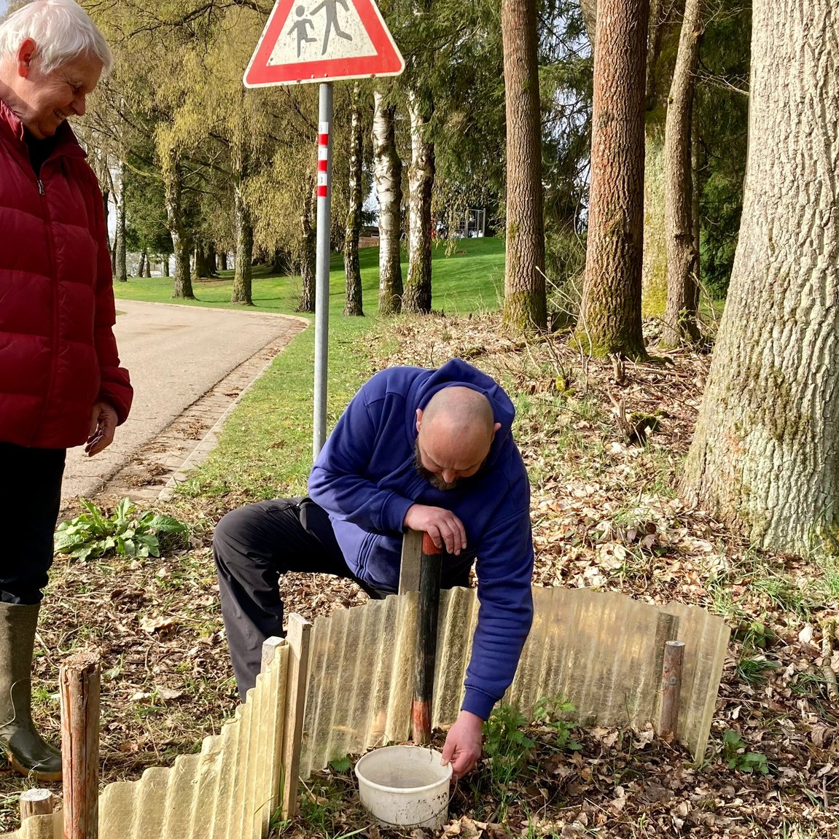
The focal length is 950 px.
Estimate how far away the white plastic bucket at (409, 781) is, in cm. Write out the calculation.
Endpoints: (355, 775), (451, 775)
Real size ≈ 25.7 cm
Size in pixels = 451 - 355 = 96 px
Depth = focal length * real size / size in pixels = 950 * 25.7 / 96 = 254.3 cm
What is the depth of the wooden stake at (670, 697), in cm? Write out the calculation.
Endpoints: (675, 640), (665, 742)
Real size ≈ 32.4 cm
Size in pixels = sqrt((675 - 665)^2 + (742 - 640)^2) = 102 px
Depth = focal length * real size / size in pixels = 950 * 32.4 / 102 = 301.8 cm
